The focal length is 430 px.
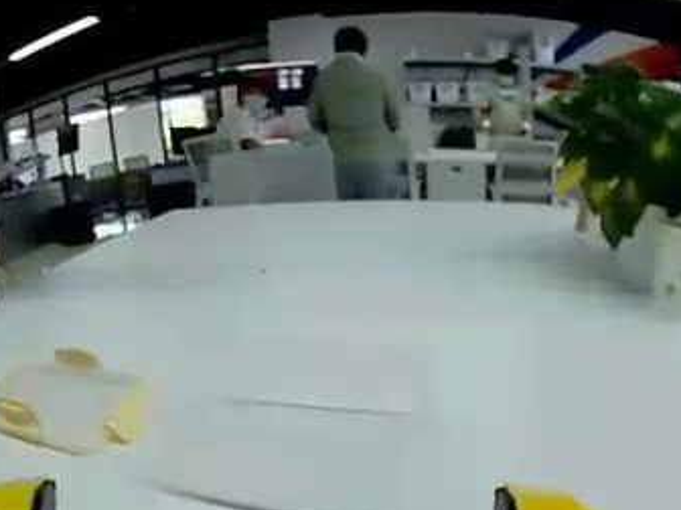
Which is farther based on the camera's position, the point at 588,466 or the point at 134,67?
the point at 134,67

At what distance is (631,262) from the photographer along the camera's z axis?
20.14 inches

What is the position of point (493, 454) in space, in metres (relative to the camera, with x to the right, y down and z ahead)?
(0.112, 0.134, 0.265)

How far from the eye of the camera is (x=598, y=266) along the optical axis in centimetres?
63.3

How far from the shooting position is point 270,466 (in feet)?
0.859

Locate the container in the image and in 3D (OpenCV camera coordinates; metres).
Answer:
[67,399], at (-0.248, 0.131, 0.320)

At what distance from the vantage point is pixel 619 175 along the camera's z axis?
19.14 inches

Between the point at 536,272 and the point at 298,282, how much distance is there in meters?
0.361

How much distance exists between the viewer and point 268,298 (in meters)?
0.552

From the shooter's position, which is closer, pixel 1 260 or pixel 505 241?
pixel 505 241

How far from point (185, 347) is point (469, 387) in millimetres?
290

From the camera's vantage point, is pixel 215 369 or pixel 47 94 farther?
pixel 47 94

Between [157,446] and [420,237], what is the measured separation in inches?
24.98

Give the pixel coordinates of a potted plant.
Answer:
(649, 175)

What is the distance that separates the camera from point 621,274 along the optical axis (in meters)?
0.548

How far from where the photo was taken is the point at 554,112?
583 millimetres

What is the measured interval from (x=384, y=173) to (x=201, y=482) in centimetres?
254.0

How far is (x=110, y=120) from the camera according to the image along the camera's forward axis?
516.6cm

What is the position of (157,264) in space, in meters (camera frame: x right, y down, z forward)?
(-0.334, 0.013, 0.737)
